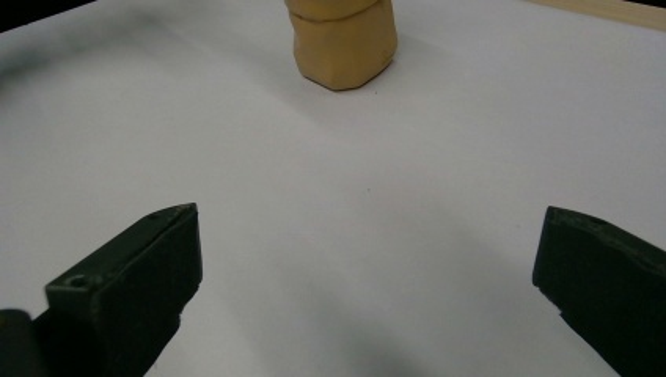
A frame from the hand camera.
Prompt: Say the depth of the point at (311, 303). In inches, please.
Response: 6.5 in

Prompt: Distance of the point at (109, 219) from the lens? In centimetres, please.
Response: 22.0 cm

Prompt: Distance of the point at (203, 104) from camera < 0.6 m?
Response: Yes

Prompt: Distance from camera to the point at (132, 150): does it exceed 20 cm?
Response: Yes

